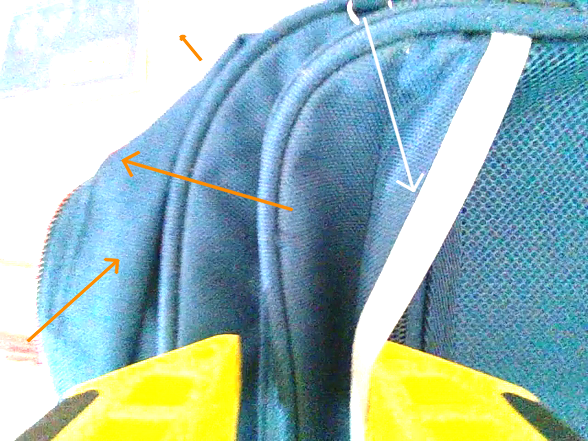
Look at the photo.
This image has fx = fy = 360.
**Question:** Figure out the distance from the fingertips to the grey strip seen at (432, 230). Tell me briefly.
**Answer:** roughly 4.7cm

